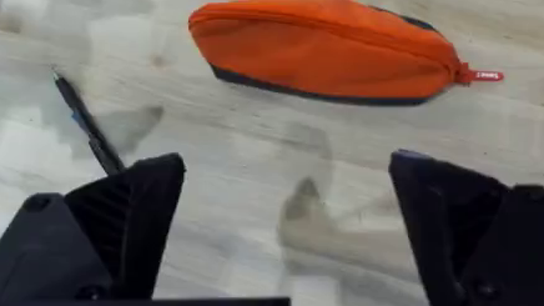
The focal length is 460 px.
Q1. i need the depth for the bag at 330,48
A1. Approximately 35.4 centimeters.

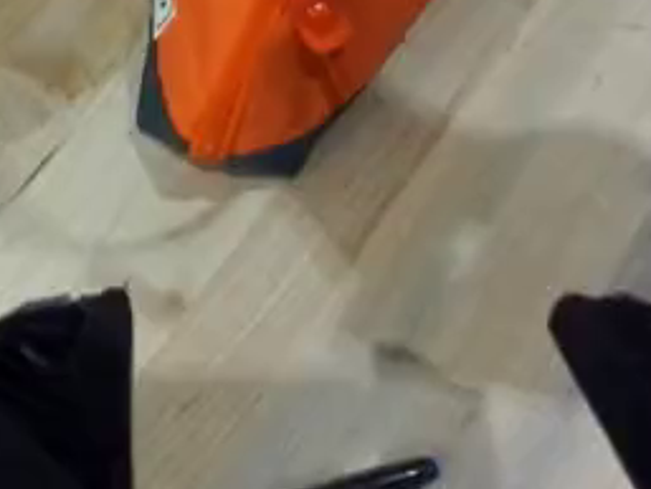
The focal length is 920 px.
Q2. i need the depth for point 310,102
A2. Approximately 37.5 centimeters.

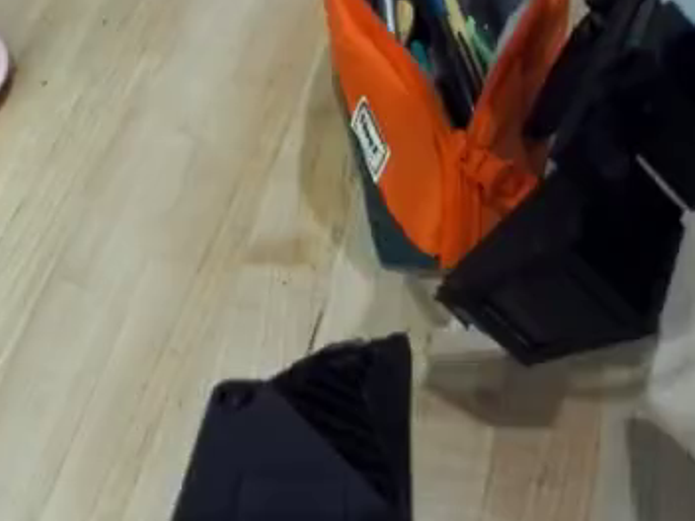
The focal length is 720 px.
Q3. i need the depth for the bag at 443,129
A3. Approximately 28.6 centimeters.

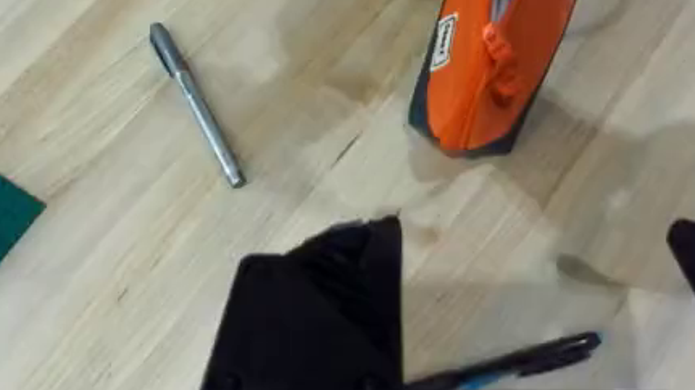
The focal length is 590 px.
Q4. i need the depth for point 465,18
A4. Approximately 35.5 centimeters.

